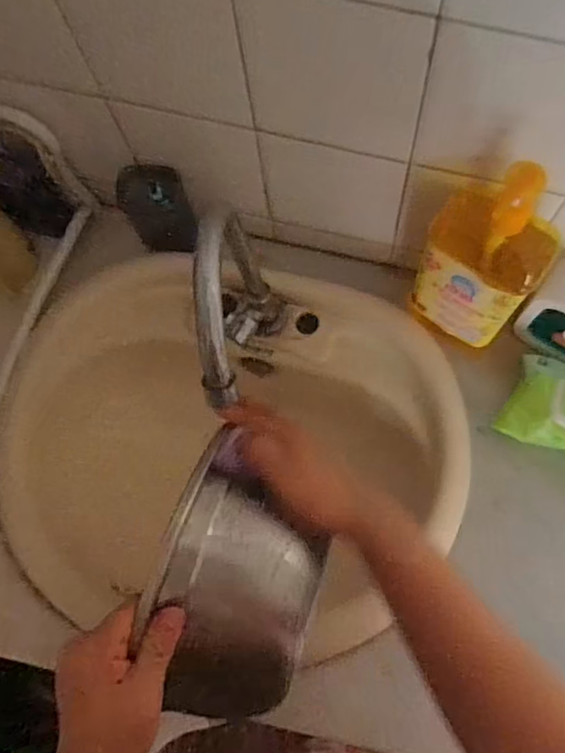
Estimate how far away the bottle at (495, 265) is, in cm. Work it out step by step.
Endpoints: (540, 165), (436, 327)
True size ≈ 18.7 cm
Size in the image = √((540 − 436)² + (327 − 165)²) = 193 px
Focal length ≈ 550 px
Depth = focal length × true size ÷ size in the image = 550 × 18.7 ÷ 193 = 53.3 cm
